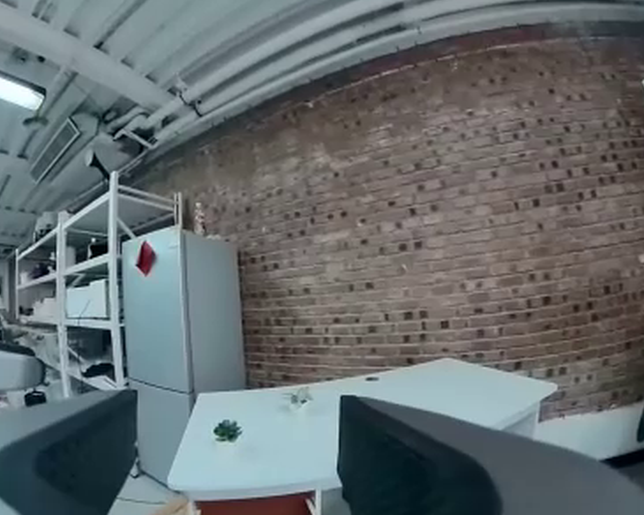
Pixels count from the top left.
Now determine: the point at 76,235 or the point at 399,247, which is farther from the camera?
the point at 76,235
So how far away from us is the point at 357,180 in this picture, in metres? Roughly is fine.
1.5 m
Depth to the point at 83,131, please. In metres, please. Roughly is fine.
1.5 m
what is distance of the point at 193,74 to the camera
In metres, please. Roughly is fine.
1.7 m
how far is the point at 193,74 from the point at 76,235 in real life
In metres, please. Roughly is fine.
1.8 m
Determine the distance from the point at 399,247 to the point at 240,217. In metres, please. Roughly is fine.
1.0 m
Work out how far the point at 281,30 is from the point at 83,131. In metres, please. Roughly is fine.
1.8 m
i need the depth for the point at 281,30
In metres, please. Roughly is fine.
1.5 m
